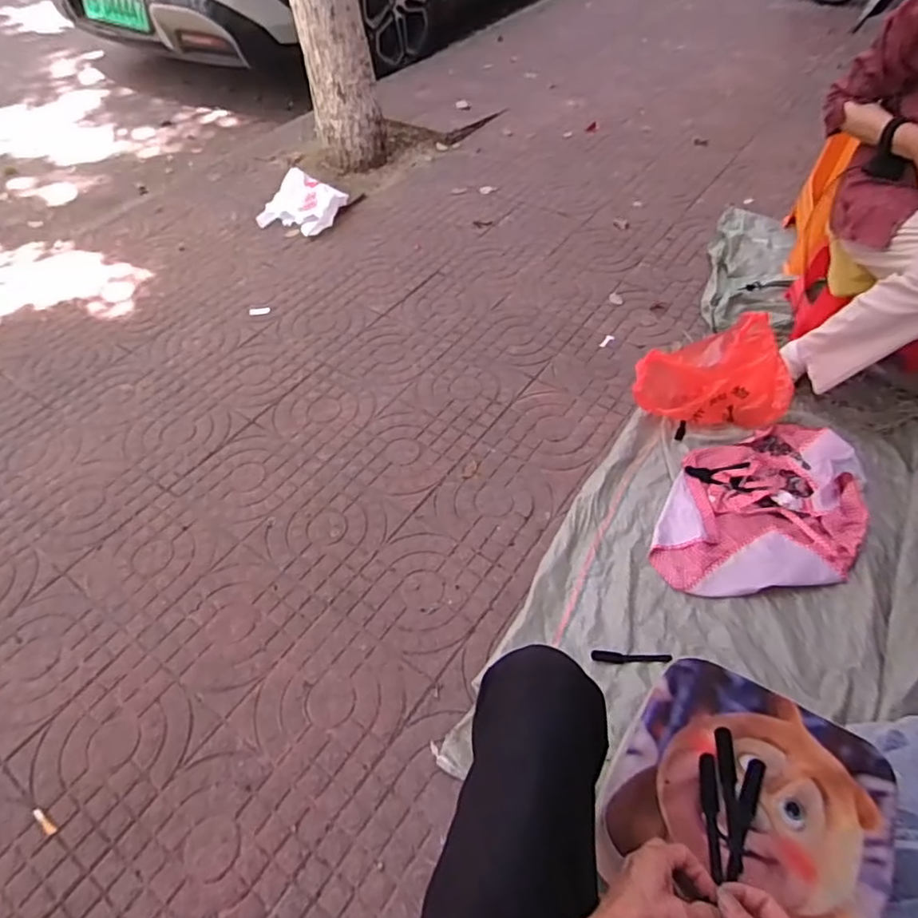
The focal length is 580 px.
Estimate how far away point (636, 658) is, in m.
0.96
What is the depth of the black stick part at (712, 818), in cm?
61.2
